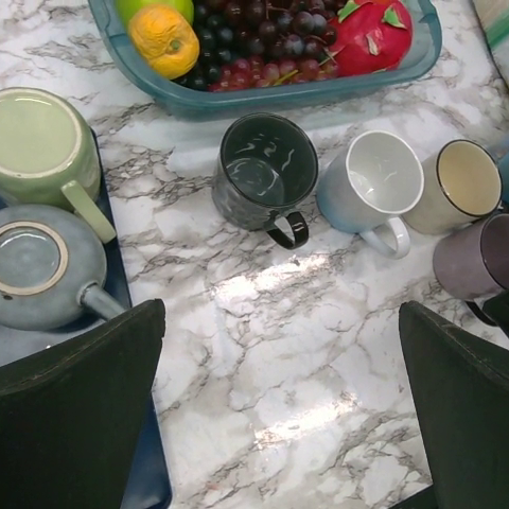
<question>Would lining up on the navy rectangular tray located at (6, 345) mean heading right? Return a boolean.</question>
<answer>false</answer>
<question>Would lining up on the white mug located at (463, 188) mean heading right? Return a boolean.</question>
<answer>true</answer>
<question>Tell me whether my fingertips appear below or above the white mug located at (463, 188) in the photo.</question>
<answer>below</answer>
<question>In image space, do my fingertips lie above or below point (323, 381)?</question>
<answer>above</answer>
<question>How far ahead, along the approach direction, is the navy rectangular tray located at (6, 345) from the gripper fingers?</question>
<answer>85 millimetres</answer>
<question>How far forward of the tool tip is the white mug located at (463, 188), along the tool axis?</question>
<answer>286 millimetres</answer>
